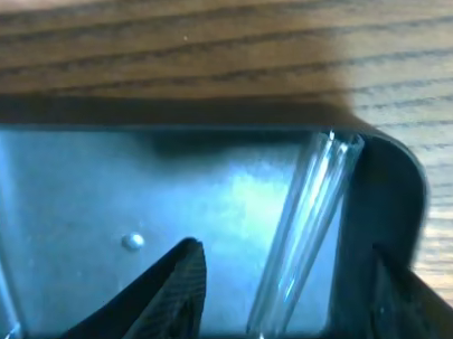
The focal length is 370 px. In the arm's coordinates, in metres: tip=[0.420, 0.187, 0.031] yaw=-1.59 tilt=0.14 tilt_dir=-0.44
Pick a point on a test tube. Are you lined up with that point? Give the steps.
Test tube: at (331, 151)
Where the gripper would land: (277, 193)
Gap right in the image: about 0.019 m
Gap up in the image: about 0.017 m
Image right, in the arm's axes = (cos(yaw), sin(yaw)) = (cos(-1.59), sin(-1.59)) = (-0.019, -1.000)
Image up, in the arm's axes = (-sin(yaw), cos(yaw)) = (1.000, -0.019)
Move = gap right * image right + gap up * image up = 0.019 * (-0.019, -1.000) + 0.017 * (1.000, -0.019) = (0.017, -0.019) m
Target = tip + move = (0.420, 0.187) + (0.017, -0.019) = (0.437, 0.168) m
Length of the move = sqrt(0.017^2 + (-0.019)^2) = 0.025 m
Lined up (within 0.02 m)? 0.025 >= 0.02, so no
